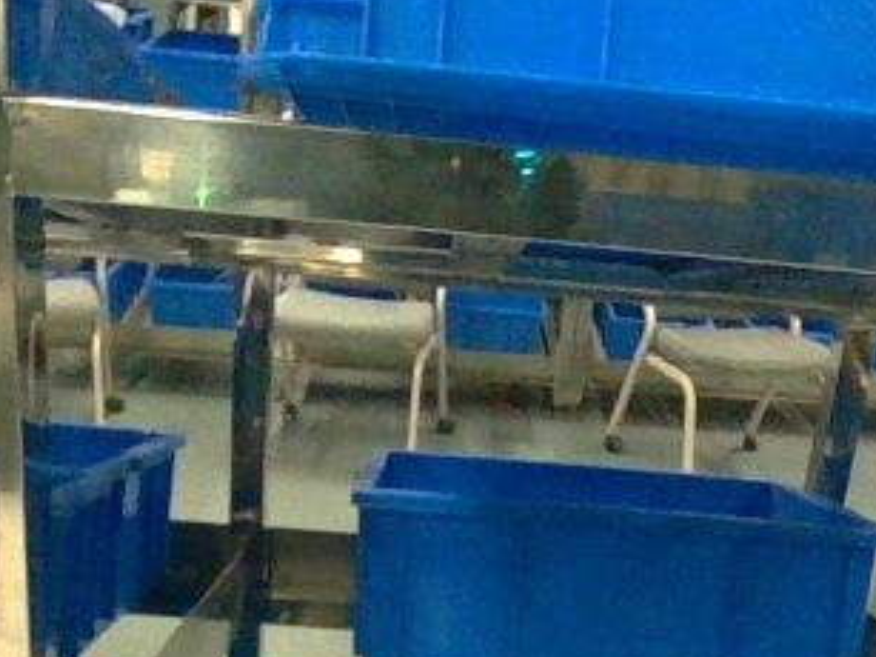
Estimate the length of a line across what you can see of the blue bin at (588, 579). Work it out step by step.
True size: about 44.7 cm
Endpoints: (359, 565), (866, 597)
Apparent size = sqrt((866 - 359)^2 + (597 - 565)^2) = 508 px
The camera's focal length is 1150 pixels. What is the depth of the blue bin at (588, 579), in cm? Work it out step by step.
Distance = focal length * true size / apparent size = 1150 * 44.7 / 508 = 101.2 cm
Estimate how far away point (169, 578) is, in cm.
122.8
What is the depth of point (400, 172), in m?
0.445
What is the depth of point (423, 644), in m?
0.997
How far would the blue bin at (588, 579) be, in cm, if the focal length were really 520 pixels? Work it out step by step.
Distance = focal length * true size / apparent size = 520 * 44.7 / 508 = 45.8 cm
